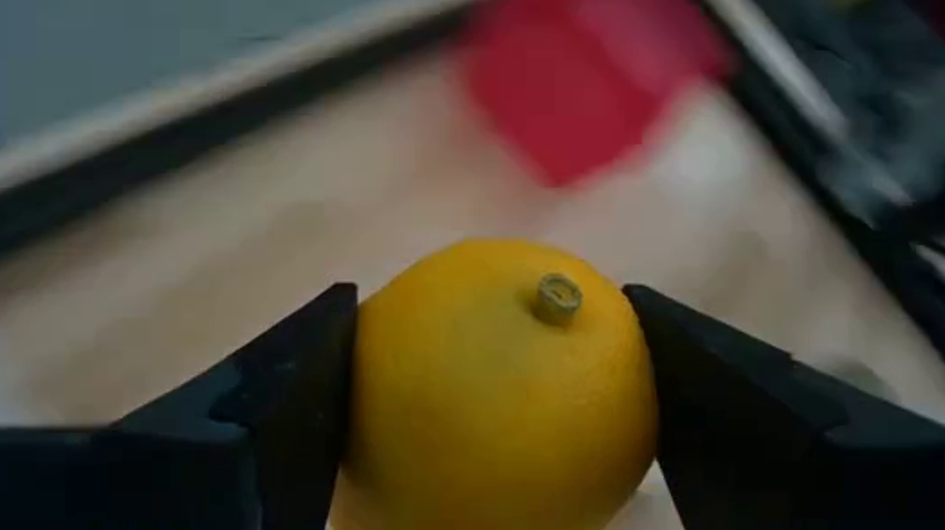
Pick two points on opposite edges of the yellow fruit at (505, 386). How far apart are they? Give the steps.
Physical size ≈ 4.5 cm
Edge pixels: (354, 386), (653, 386)
Size in pixels = 653 - 354 = 299 px
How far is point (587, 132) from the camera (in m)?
0.336
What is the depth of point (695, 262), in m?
0.417
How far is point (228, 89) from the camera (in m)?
0.273
